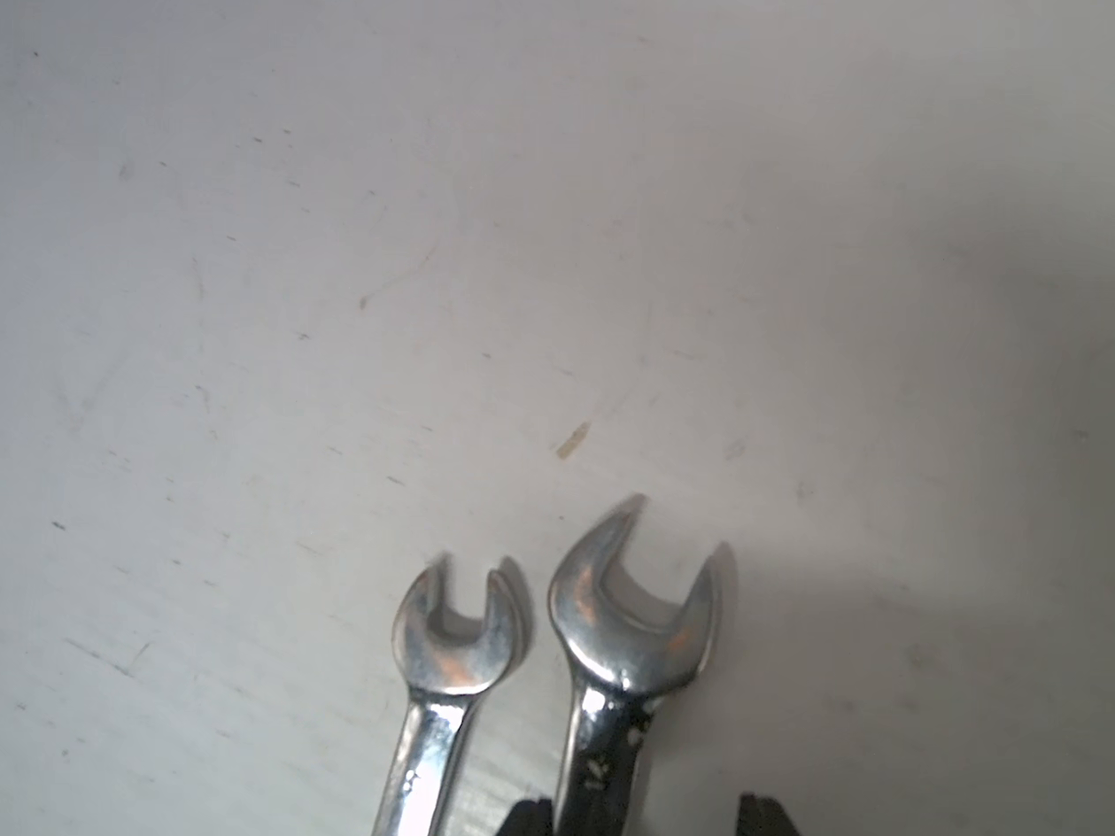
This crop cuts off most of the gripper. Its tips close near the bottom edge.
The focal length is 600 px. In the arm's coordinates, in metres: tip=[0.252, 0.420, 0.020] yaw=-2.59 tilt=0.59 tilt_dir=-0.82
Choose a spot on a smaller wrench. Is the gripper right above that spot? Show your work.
Smaller wrench: at (461, 650)
Spot straight below the gripper: (644, 812)
Offset right in the picture ≈ -0.032 m
Offset up in the picture ≈ 0.024 m
Picture right, in the arm's axes = (cos(yaw), sin(yaw)) = (cos(-2.59), sin(-2.59)) = (-0.852, -0.524)
Picture up, in the arm's axes = (-sin(yaw), cos(yaw)) = (0.524, -0.852)
Move = offset right × picture right + offset up × picture up = -0.032 × (-0.852, -0.524) + 0.024 × (0.524, -0.852) = (0.040, -0.004) m
New position = tip + move = (0.252, 0.420) + (0.040, -0.004) = (0.292, 0.416) m
Distance to move = √(0.040² + (-0.004)²) = 0.040 m
Lined up (within 0.02 m)? 0.040 ≥ 0.02, so no
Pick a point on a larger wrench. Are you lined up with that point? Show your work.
Larger wrench: at (637, 625)
Spot straight below the gripper: (644, 812)
Offset right in the picture ≈ -0.001 m
Offset up in the picture ≈ 0.029 m
Picture right, in the arm's axes = (cos(yaw), sin(yaw)) = (cos(-2.59), sin(-2.59)) = (-0.852, -0.524)
Picture up, in the arm's axes = (-sin(yaw), cos(yaw)) = (0.524, -0.852)
Move = offset right × picture right + offset up × picture up = -0.001 × (-0.852, -0.524) + 0.029 × (0.524, -0.852) = (0.016, -0.024) m
New position = tip + move = (0.252, 0.420) + (0.016, -0.024) = (0.268, 0.396) m
Distance to move = √(0.016² + (-0.024)²) = 0.029 m
Lined up (within 0.02 m)? 0.029 ≥ 0.02, so no
